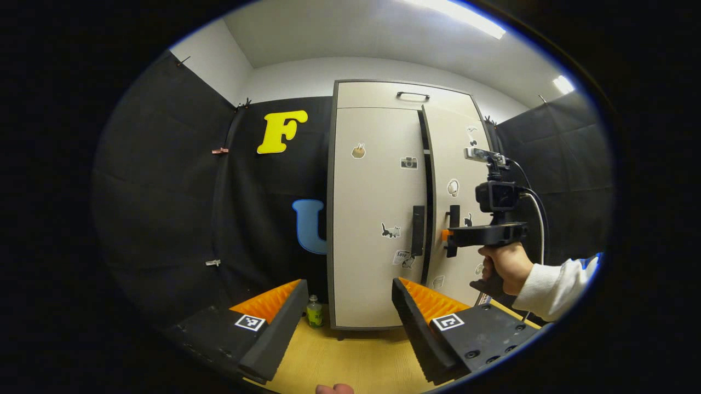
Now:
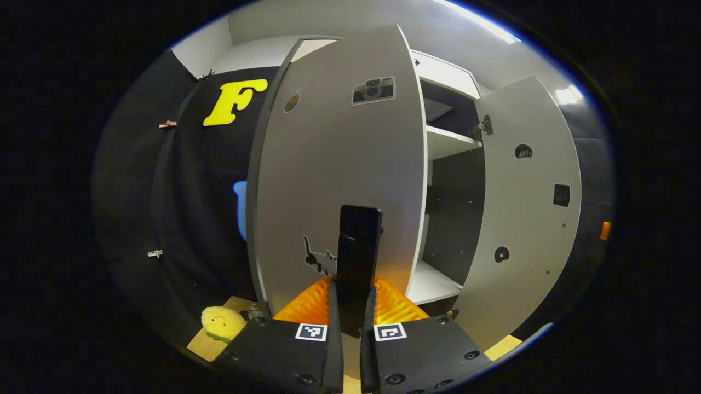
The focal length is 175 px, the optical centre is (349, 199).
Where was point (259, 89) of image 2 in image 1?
[301, 120]
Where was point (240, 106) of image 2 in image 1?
[288, 136]
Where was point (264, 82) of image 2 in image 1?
[304, 113]
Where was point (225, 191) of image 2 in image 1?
[285, 209]
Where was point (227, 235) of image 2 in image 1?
[286, 245]
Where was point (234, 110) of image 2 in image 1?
[284, 140]
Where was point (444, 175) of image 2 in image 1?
hidden
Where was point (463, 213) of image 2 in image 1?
hidden
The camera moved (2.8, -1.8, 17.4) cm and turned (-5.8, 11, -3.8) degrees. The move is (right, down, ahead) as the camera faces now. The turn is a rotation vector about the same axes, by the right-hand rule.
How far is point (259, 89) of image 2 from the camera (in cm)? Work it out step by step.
Same point in image 1: (301, 120)
Lens distortion: too large to triangulate
Depth ≈ 58.9 cm
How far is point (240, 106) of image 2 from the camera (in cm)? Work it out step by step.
Same point in image 1: (288, 136)
Lens distortion: too large to triangulate
Depth ≈ 57.0 cm
